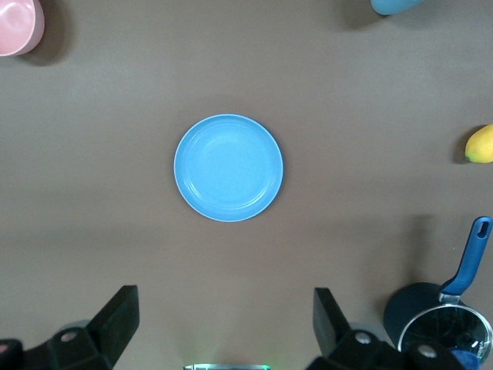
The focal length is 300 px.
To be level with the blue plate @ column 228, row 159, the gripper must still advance 406 millimetres.
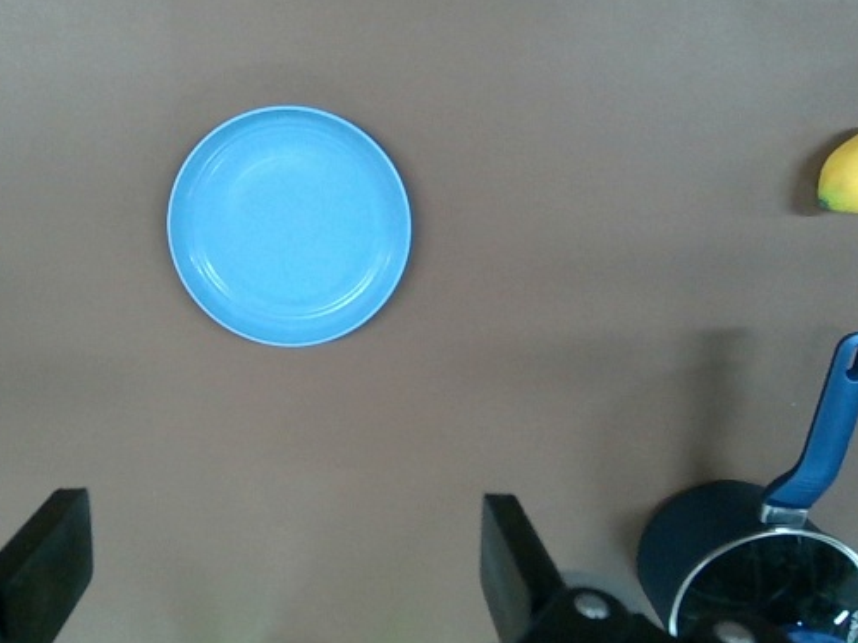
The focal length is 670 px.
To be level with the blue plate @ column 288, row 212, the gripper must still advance 406 millimetres.
